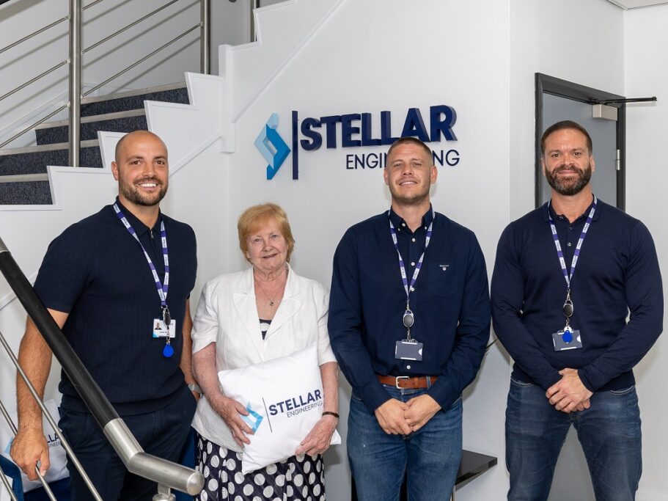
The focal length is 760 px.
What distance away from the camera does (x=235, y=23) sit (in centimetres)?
616

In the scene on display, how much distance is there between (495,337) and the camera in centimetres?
338

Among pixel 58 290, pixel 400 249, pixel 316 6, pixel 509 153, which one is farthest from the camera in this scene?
pixel 316 6

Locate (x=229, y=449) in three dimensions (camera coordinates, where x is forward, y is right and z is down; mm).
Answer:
(2803, -386, 737)

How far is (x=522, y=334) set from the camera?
8.83ft

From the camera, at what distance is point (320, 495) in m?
2.90

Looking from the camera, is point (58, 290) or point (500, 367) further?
point (500, 367)

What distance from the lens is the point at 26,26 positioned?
15.5 ft

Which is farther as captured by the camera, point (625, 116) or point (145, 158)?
point (625, 116)

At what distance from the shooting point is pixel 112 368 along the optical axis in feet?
7.92

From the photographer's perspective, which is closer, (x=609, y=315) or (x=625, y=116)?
(x=609, y=315)

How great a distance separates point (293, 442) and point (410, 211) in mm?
923

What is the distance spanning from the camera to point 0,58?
4607 millimetres

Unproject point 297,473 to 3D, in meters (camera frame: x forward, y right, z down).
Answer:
(2.81, -0.14, 0.83)

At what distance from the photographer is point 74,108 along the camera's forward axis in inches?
141

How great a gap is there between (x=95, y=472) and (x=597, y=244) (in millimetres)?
1849

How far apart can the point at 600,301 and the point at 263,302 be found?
1.22 metres

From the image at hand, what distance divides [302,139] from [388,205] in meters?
0.67

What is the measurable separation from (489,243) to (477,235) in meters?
0.06

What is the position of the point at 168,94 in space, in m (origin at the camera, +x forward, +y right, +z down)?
(4.25, -0.93, -0.87)

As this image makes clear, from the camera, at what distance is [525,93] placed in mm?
3398

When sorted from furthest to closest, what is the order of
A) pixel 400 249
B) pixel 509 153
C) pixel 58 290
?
pixel 509 153 → pixel 400 249 → pixel 58 290

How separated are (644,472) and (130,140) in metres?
3.24
